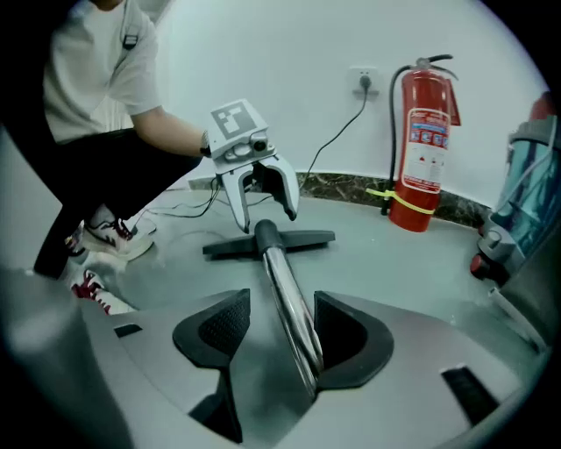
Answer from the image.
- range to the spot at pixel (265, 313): 0.172 m
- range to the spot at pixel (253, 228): 0.375 m
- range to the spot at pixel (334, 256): 0.256 m
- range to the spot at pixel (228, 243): 0.252 m
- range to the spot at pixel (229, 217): 0.448 m
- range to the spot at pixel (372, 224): 0.339 m
